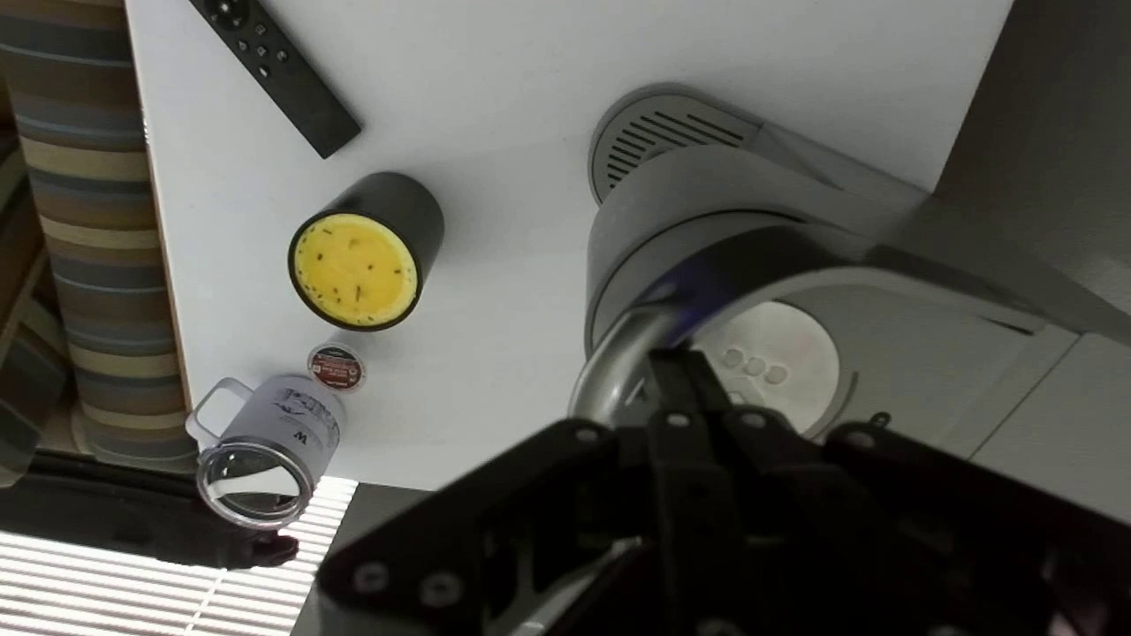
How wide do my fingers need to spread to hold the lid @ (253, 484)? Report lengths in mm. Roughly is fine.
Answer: 88 millimetres
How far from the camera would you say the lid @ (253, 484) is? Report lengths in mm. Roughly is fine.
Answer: 524 millimetres
